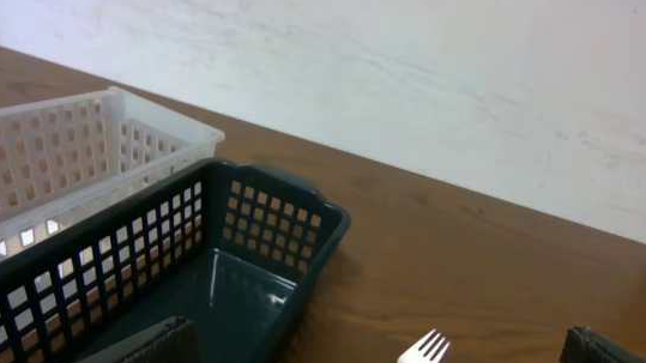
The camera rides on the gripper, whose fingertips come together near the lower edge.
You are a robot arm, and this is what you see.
is the thin white utensil located at (421, 357) on the gripper's right side
=> Yep.
How far does the hand have to reach forward to get level with the white basket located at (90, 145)?
=> 25.3 centimeters.
how far ahead along the gripper direction is the thin white utensil located at (421, 357)
=> 16.7 centimeters.
left or right for the white basket
=> Left.
